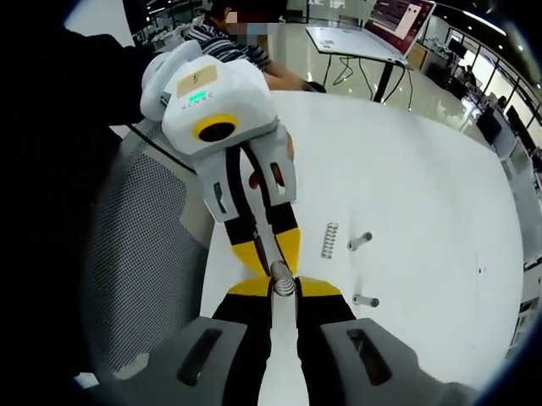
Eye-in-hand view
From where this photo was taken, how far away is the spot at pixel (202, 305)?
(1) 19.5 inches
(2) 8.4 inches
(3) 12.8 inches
2
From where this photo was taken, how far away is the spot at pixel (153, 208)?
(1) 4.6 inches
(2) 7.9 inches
2
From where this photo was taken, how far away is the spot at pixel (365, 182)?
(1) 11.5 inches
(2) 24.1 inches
1
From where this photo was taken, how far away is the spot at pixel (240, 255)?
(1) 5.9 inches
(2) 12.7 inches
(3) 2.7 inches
1
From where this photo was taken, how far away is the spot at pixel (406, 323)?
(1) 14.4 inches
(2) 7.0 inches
2
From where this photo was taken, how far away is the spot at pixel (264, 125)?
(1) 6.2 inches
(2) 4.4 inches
2
